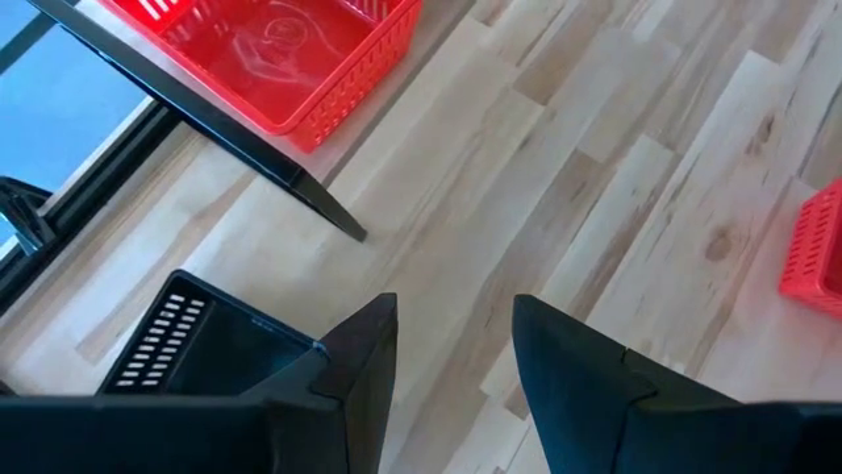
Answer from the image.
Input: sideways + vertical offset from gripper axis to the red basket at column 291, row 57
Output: 4 inches to the left; 3 inches up
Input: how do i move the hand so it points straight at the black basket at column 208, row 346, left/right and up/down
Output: 7 inches to the left; 6 inches down
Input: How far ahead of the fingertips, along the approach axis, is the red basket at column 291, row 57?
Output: 7 inches
